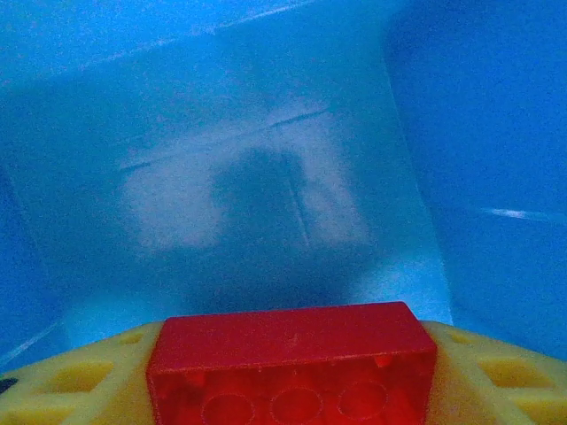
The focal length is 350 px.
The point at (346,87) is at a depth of 4.4 in.
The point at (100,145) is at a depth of 4.2 in.
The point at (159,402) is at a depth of 2.8 in.
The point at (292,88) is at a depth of 4.3 in.
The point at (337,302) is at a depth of 4.6 in.
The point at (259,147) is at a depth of 4.4 in.
